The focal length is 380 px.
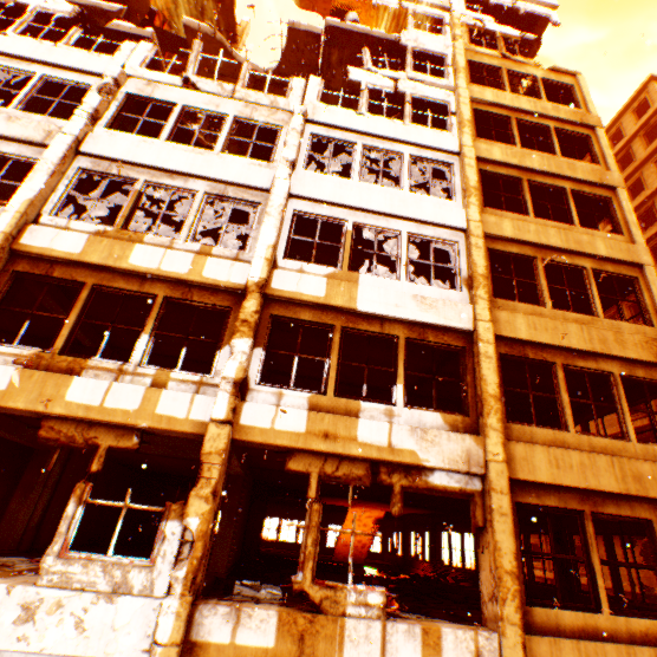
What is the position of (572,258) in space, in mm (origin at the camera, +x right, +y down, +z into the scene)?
(6485, -1857, 9896)

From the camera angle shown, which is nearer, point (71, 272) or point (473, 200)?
point (71, 272)

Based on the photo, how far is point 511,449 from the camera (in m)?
7.06

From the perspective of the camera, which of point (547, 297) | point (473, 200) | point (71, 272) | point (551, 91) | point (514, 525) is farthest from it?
point (551, 91)

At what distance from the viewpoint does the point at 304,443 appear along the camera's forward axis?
21.7 feet

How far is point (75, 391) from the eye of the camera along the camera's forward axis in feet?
21.4

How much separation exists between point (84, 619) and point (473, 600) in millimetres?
9729

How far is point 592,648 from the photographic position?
18.8ft

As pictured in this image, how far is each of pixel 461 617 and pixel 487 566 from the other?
2.95 metres

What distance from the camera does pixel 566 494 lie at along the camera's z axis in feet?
22.7

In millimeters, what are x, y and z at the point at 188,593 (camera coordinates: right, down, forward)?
(-1964, 3740, 5317)

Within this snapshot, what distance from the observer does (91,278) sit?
7699 mm

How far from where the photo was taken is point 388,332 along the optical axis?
8.05 metres

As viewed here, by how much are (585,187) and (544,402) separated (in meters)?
6.81

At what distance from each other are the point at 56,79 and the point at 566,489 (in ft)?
51.1

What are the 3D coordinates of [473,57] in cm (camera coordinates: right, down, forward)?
(542, -1010, 1413)

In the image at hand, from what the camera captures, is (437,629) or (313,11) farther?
(313,11)

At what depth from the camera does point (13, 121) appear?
921cm

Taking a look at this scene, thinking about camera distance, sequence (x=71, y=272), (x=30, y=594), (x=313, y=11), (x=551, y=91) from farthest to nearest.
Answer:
(x=313, y=11)
(x=551, y=91)
(x=71, y=272)
(x=30, y=594)

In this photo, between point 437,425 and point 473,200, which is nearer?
point 437,425

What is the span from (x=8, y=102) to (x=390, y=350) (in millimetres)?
13725

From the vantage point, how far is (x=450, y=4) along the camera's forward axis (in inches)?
611

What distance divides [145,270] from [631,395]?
1214 cm
